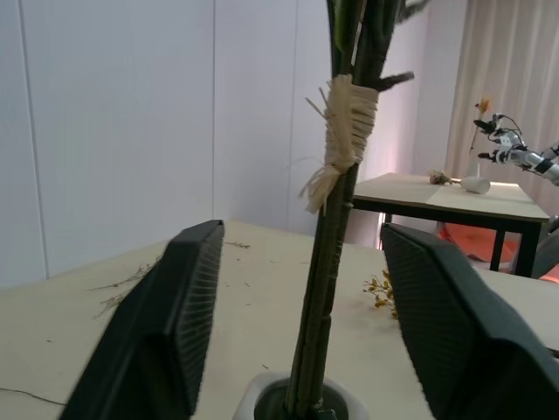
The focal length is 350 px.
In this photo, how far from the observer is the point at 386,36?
8.3cm

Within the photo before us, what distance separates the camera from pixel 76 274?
1.684 feet

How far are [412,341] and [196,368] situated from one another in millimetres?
51

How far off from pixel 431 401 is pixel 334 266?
39 millimetres

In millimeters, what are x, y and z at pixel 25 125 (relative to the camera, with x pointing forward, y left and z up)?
(438, 318, 107)

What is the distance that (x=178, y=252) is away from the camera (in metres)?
0.08

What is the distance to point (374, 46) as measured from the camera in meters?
0.08

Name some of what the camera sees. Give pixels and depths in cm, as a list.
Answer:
- twine-wrapped stems [337,201]: 9.6 cm

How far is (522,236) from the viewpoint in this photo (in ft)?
3.50

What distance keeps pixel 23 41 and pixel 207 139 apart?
377mm

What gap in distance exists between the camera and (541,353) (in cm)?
6.2

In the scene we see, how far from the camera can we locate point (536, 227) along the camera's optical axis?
1.04m

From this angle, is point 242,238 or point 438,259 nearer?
point 438,259

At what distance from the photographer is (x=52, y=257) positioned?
0.50m

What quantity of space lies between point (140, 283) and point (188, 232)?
2.1cm

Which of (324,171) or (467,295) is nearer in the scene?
(467,295)

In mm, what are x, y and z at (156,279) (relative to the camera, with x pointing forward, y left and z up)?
(69, 24, -14)

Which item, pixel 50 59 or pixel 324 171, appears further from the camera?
pixel 50 59
